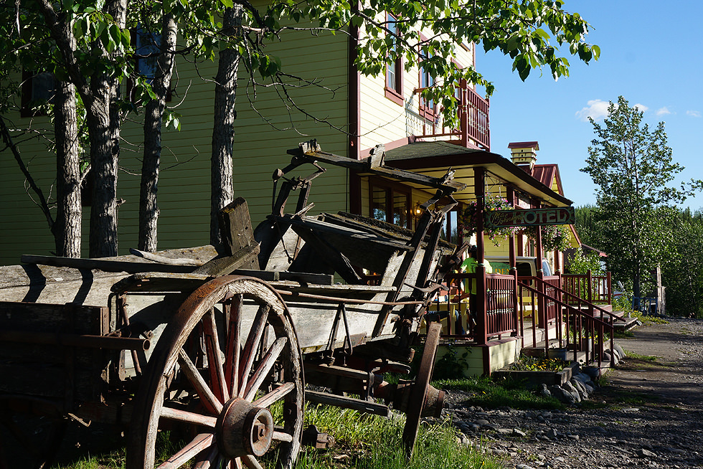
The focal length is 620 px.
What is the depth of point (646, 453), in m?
6.15
